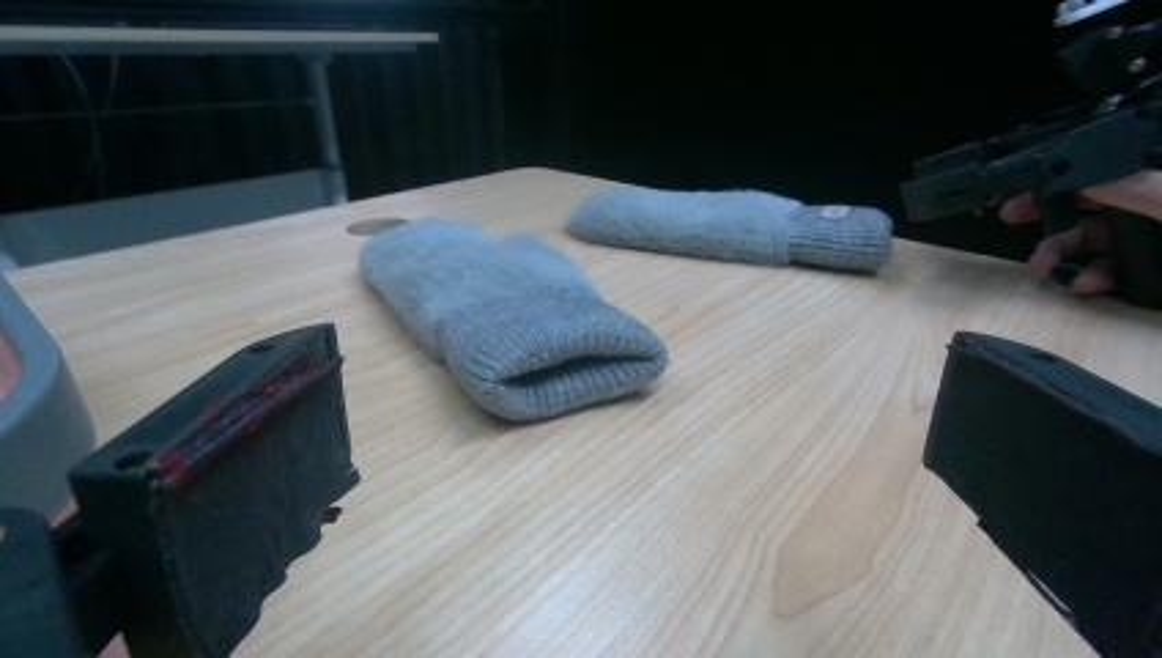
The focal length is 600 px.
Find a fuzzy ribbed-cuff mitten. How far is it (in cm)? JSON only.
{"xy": [752, 226], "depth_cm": 39.1}
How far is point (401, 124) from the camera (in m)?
1.927
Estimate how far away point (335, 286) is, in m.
0.356
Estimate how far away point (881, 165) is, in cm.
60.6
